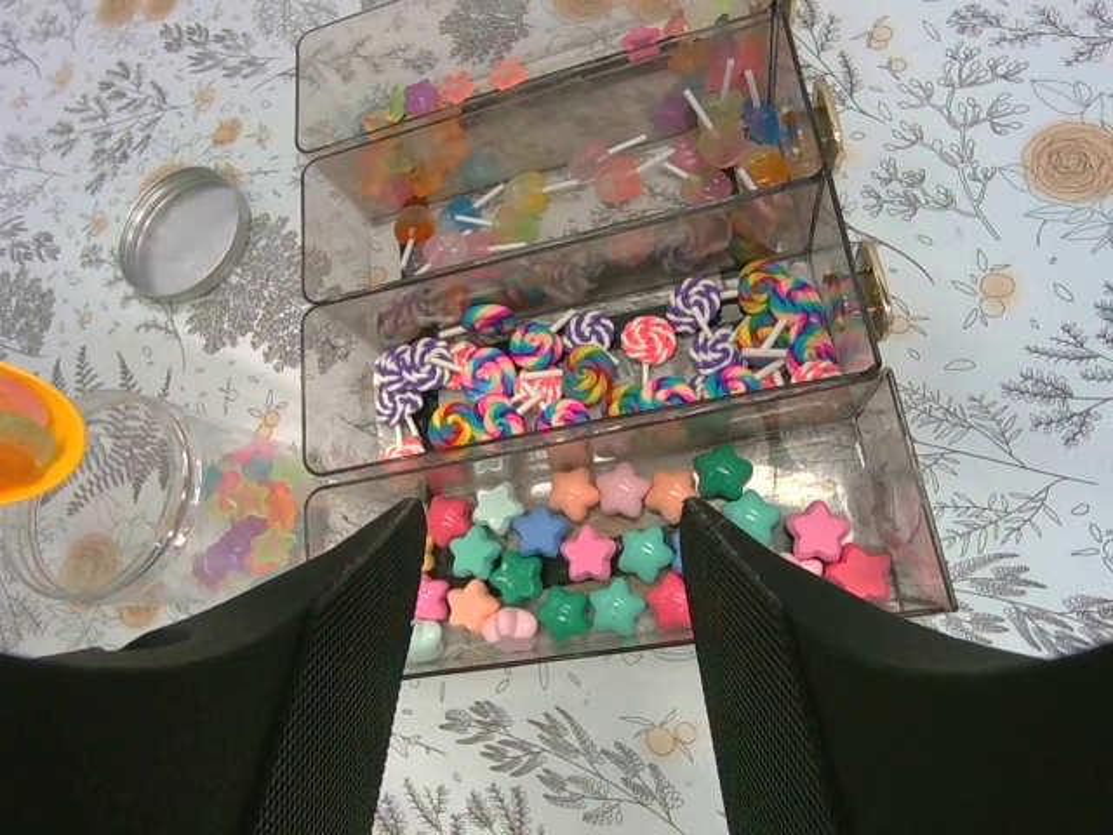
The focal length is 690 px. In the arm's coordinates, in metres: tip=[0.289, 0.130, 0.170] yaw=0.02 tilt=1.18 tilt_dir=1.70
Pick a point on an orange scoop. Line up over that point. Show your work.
Orange scoop: at (40, 421)
Going straight down, the gripper lands at: (647, 568)
Gap right in the image ≈ -0.200 m
Gap up in the image ≈ 0.047 m
Image right, in the arm's axes = (cos(yaw), sin(yaw)) = (cos(0.02), sin(0.02)) = (1.000, 0.020)
Image up, in the arm's axes = (-sin(yaw), cos(yaw)) = (-0.020, 1.000)
Move = gap right × image right + gap up × image up = -0.200 × (1.000, 0.020) + 0.047 × (-0.020, 1.000) = (-0.201, 0.043) m
Target = tip + move = (0.289, 0.130) + (-0.201, 0.043) = (0.088, 0.173) m
Length of the move = √((-0.201)² + 0.043²) = 0.206 m
Lined up before the move (within 0.02 m)? 0.206 ≥ 0.02, so no
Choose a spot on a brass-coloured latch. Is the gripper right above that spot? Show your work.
Brass-coloured latch: at (866, 260)
Going straight down, the gripper lands at: (647, 568)
Gap right in the image ≈ 0.094 m
Gap up in the image ≈ 0.113 m
Image right, in the arm's axes = (cos(yaw), sin(yaw)) = (cos(0.02), sin(0.02)) = (1.000, 0.020)
Image up, in the arm's axes = (-sin(yaw), cos(yaw)) = (-0.020, 1.000)
Move = gap right × image right + gap up × image up = 0.094 × (1.000, 0.020) + 0.113 × (-0.020, 1.000) = (0.092, 0.115) m
Target = tip + move = (0.289, 0.130) + (0.092, 0.115) = (0.381, 0.245) m
Length of the move = √(0.092² + 0.115²) = 0.147 m
Lined up (within 0.02 m)? 0.147 ≥ 0.02, so no
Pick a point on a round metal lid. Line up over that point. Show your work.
Round metal lid: at (183, 242)
Going straight down, the gripper lands at: (647, 568)
Gap right in the image ≈ -0.278 m
Gap up in the image ≈ 0.204 m
Image right, in the arm's axes = (cos(yaw), sin(yaw)) = (cos(0.02), sin(0.02)) = (1.000, 0.020)
Image up, in the arm's axes = (-sin(yaw), cos(yaw)) = (-0.020, 1.000)
Move = gap right × image right + gap up × image up = -0.278 × (1.000, 0.020) + 0.204 × (-0.020, 1.000) = (-0.282, 0.198) m
Target = tip + move = (0.289, 0.130) + (-0.282, 0.198) = (0.007, 0.328) m
Length of the move = √((-0.282)² + 0.198²) = 0.345 m
Lined up before the move (within 0.02 m)? 0.345 ≥ 0.02, so no
